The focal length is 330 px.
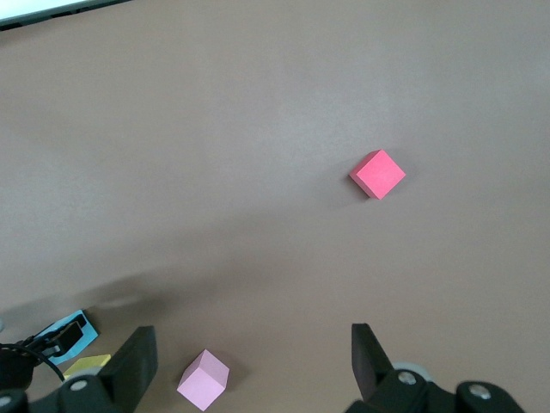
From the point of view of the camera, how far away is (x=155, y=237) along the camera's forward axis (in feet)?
2.00

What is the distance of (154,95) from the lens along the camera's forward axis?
583 millimetres

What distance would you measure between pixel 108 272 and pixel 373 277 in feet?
1.62

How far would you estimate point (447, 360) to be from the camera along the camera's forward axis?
0.64 m

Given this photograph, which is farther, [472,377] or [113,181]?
[472,377]

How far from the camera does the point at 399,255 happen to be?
61.4 centimetres

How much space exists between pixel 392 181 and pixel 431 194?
0.372 ft

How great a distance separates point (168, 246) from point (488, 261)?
595 mm

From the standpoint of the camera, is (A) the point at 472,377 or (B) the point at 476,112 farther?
(A) the point at 472,377

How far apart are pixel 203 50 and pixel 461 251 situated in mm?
591

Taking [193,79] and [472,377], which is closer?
[193,79]

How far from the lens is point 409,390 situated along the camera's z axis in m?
0.10

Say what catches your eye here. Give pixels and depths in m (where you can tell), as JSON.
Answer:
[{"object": "held light blue block", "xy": [87, 335], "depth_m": 0.586}, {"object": "yellow block", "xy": [87, 366]}]

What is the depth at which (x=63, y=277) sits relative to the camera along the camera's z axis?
0.62 metres

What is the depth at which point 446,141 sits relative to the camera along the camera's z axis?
1.943ft

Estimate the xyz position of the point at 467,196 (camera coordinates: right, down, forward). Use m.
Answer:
(0.348, -0.021, 0.603)

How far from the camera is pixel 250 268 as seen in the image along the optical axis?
0.62 metres

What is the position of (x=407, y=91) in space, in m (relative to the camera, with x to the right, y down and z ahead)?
(0.230, -0.205, 0.583)
